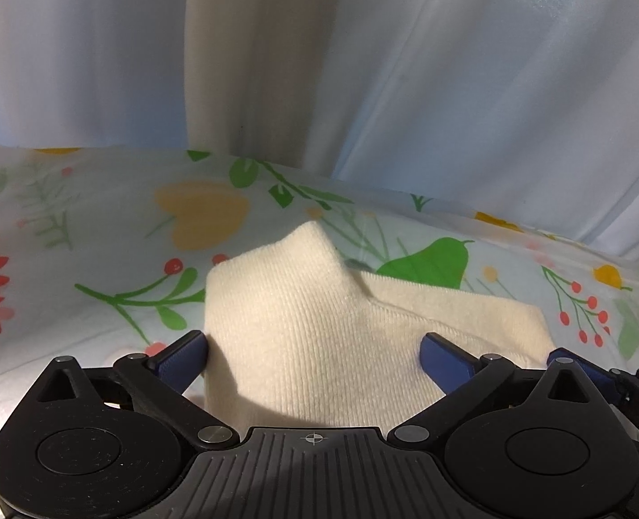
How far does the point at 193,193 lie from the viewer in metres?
0.213

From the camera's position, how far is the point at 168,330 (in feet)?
0.501

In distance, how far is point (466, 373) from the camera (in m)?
0.101

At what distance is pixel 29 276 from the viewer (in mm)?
144

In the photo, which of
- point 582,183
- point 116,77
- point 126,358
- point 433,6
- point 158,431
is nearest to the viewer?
point 158,431

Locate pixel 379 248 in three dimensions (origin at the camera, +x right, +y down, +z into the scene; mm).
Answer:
(38, -7, 212)

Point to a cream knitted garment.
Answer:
(334, 319)

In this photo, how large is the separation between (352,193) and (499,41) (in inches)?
6.79

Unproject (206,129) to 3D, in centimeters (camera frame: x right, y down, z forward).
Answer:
(-8.9, -10.3, 24.1)

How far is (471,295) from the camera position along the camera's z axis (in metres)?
0.186

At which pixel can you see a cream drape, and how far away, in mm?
(258, 73), 217 mm

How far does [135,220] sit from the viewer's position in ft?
0.614

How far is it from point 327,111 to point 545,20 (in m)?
0.194

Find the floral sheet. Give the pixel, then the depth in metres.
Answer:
(87, 238), 0.171 metres

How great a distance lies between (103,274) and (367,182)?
0.732ft

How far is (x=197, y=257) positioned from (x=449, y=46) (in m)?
0.221

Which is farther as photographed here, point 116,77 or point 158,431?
point 116,77

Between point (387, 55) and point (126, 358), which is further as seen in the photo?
point (387, 55)

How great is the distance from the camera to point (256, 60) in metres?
0.208

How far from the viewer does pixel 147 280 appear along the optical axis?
6.57 inches
